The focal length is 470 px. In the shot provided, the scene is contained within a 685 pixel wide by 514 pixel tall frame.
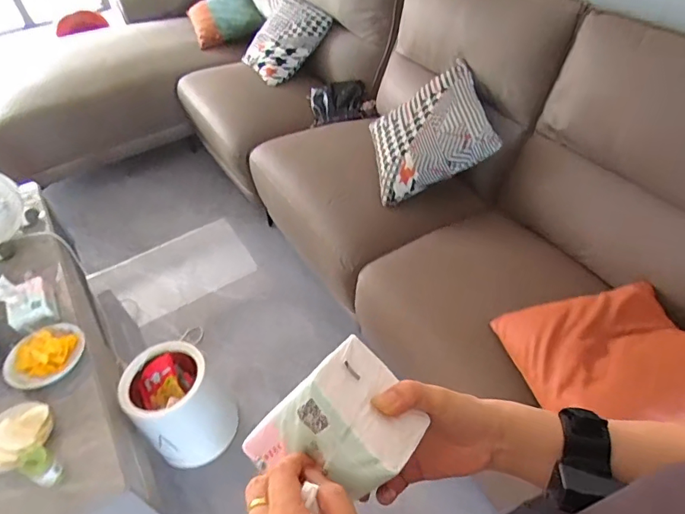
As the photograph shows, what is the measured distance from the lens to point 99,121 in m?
2.021

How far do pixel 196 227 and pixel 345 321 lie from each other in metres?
0.834

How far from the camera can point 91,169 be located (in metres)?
2.123

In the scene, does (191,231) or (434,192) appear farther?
(191,231)

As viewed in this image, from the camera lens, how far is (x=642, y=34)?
98.8cm

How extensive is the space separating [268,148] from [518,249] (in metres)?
0.875

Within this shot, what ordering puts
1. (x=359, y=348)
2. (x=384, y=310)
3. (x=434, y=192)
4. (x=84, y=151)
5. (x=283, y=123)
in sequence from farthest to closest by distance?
(x=84, y=151)
(x=283, y=123)
(x=434, y=192)
(x=384, y=310)
(x=359, y=348)

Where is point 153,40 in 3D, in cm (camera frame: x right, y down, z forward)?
(-77.1, -88.6, 199.9)

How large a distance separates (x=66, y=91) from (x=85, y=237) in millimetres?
600

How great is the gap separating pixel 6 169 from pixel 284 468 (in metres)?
2.247

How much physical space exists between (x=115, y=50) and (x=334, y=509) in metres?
2.136

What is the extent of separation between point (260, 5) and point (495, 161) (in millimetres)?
1326

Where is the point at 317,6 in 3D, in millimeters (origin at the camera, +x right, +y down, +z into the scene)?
(-85, -885, 1684)

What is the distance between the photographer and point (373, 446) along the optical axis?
327 mm

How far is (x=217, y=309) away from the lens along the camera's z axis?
1839 millimetres

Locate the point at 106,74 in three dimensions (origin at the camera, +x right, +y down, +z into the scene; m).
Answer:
(-0.942, -0.732, 1.971)

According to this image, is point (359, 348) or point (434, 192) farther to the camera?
point (434, 192)

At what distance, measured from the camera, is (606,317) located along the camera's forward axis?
38.20 inches

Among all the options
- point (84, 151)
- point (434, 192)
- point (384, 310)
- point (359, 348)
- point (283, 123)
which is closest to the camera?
point (359, 348)

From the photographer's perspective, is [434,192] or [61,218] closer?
[434,192]

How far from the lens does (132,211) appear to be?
2188 millimetres

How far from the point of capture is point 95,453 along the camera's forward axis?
1051mm

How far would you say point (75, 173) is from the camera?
6.910 feet
